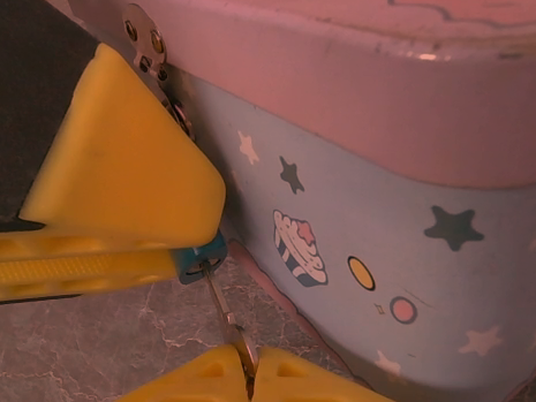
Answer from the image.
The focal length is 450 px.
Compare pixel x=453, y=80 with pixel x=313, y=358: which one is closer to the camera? pixel x=453, y=80
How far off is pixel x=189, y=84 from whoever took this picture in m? 0.090 m
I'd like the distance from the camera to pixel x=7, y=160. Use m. 0.067 m
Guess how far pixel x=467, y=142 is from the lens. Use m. 0.046 m
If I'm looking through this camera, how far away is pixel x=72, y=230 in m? 0.073 m
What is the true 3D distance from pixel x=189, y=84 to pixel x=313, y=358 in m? 0.118 m
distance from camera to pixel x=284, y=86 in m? 0.062 m
